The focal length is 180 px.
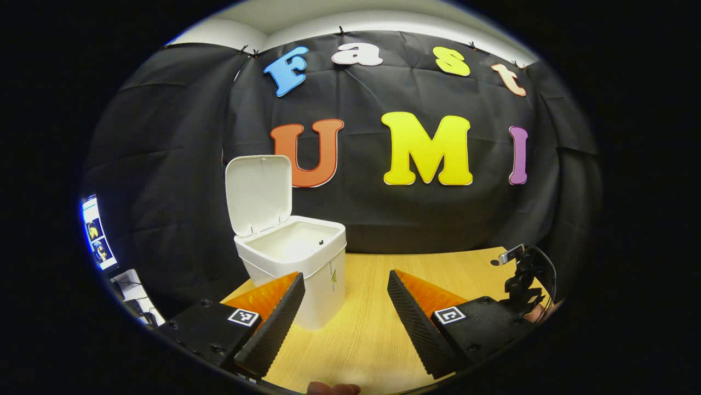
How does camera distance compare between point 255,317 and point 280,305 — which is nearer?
point 255,317

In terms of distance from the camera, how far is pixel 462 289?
1.445 ft

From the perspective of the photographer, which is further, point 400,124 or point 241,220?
point 400,124

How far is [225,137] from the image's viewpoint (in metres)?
0.61

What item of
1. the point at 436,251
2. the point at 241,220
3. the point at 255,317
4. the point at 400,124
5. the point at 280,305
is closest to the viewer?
the point at 255,317

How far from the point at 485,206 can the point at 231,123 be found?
3.856ft

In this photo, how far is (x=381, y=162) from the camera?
1.966ft

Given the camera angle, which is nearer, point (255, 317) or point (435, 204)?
point (255, 317)

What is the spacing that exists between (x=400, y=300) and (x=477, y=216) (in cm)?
66.8

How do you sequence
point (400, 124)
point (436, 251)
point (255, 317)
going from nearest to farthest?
point (255, 317) < point (400, 124) < point (436, 251)

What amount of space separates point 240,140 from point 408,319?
2.792ft

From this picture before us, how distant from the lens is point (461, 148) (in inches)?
20.58

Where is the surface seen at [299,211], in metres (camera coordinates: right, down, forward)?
(-0.209, 0.039, 0.709)

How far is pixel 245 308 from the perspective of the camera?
7.5 cm

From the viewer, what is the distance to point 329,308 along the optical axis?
1.196ft

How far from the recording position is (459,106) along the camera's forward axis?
19.08 inches

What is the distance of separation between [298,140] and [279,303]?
2.206 ft

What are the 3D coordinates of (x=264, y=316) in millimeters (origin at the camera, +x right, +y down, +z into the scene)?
(-48, 73, 71)

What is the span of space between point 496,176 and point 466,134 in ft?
0.74

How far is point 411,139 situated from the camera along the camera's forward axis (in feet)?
1.82

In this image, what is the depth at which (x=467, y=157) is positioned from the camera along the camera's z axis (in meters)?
0.53

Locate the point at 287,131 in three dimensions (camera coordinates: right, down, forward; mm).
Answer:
(-255, -334, 633)

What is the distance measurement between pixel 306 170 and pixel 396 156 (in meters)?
0.34
